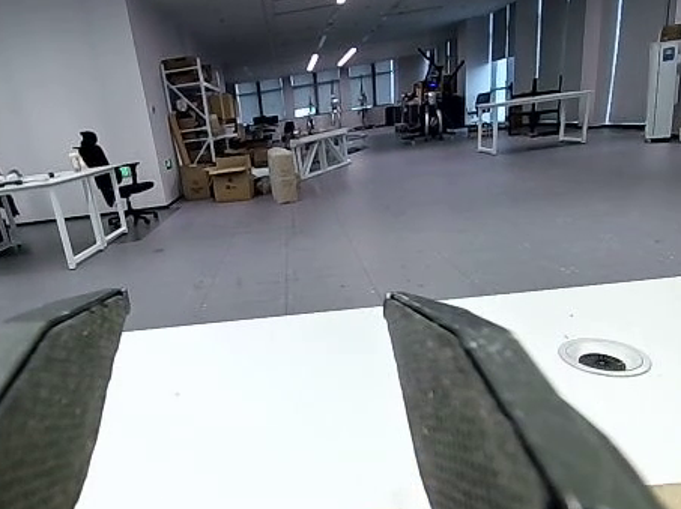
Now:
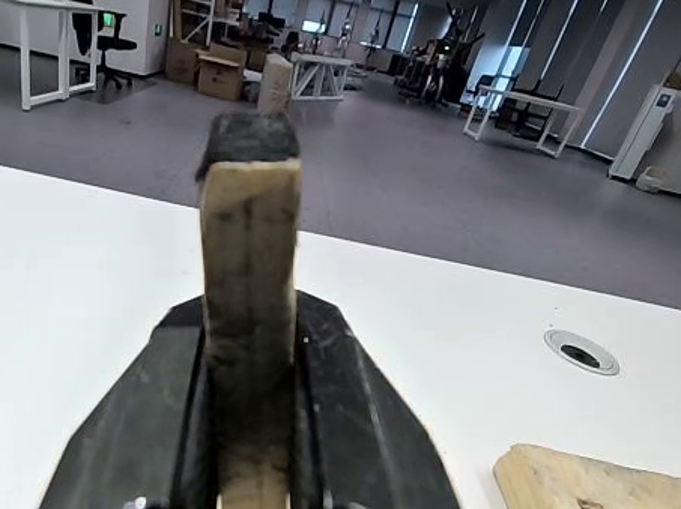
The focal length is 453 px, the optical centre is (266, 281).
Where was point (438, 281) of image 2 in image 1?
hidden
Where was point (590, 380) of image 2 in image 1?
[616, 387]
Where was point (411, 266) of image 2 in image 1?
hidden
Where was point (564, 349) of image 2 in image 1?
[583, 359]
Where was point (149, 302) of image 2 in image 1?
[137, 436]
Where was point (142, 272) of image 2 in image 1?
[132, 407]
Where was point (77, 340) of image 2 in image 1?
hidden
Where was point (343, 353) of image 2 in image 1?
on the gripper
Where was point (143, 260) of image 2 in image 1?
[134, 394]
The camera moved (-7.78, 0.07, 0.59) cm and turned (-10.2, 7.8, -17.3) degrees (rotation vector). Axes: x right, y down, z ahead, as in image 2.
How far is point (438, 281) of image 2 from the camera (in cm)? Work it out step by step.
Same point in image 1: hidden, so can't triangulate
Depth by eye ≈ 45.4 cm
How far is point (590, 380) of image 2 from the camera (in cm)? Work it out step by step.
Same point in image 1: (616, 387)
Lens distortion: small
With the camera's turn undone = (616, 387) rotated by (10.2, -7.8, 17.3) degrees = (487, 379)
Shift in x = 487 - 590 = -103 px
Pixels from centre = 487 - 266 = 221 px
Depth = (focal length * move right - pixels from centre * move ahead) / shift = (453 * (-7.78) - 221 * 0.59) / (-103) = (-3524.34 - 130.39) / (-103) = -3654.73 / (-103) = 35.5 cm
